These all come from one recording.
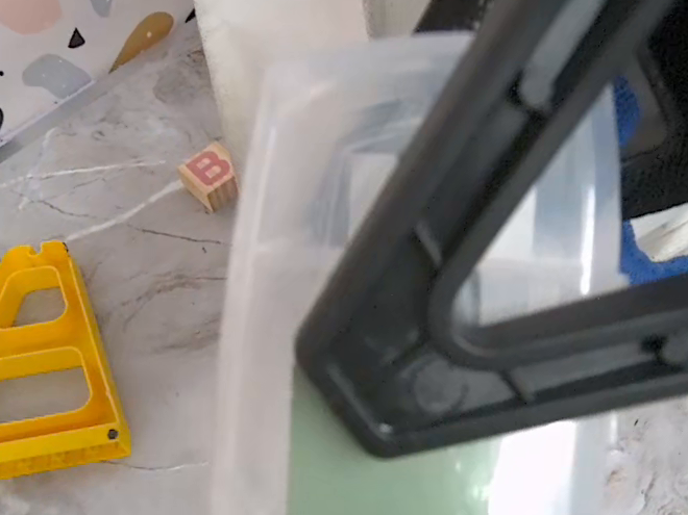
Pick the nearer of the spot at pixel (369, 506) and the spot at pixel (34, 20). the spot at pixel (369, 506)
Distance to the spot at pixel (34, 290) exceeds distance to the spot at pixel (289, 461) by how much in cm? approximately 33.3 centimeters
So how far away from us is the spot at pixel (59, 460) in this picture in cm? approximately 33.1 centimeters
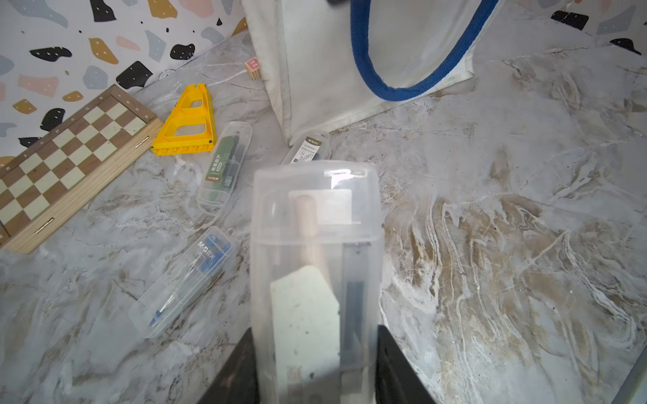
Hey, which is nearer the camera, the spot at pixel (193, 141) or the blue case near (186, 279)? the blue case near (186, 279)
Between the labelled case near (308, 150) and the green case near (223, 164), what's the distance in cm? approximately 11.6 centimeters
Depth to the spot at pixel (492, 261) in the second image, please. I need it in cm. approximately 25.4 centimeters
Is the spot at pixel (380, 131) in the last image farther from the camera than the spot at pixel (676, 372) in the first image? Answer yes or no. yes
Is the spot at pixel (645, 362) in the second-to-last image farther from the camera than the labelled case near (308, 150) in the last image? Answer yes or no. no
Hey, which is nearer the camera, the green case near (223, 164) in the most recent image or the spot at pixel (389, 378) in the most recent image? the spot at pixel (389, 378) in the most recent image
